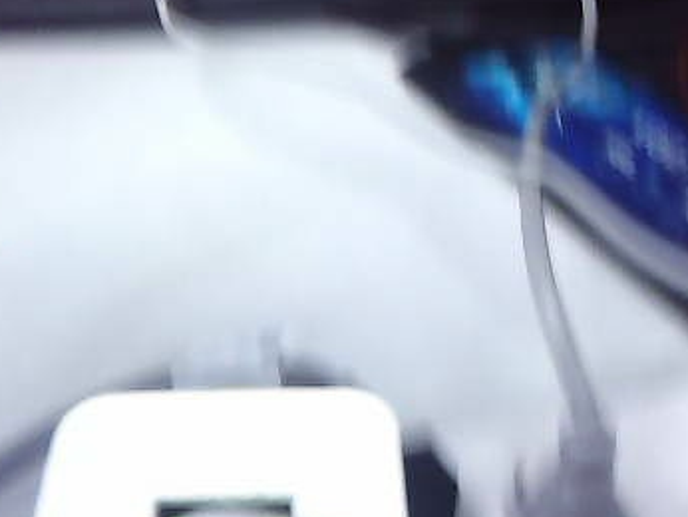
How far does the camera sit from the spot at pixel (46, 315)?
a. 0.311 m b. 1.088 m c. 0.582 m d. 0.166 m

a.

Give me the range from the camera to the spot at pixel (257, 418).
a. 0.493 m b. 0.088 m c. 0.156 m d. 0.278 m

b.

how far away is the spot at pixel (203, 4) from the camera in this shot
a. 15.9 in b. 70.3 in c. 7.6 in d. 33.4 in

a.

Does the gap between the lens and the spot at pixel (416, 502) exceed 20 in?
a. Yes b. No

b.

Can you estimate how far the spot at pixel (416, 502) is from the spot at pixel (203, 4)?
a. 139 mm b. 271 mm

b.

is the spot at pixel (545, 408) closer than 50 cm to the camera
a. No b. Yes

b.

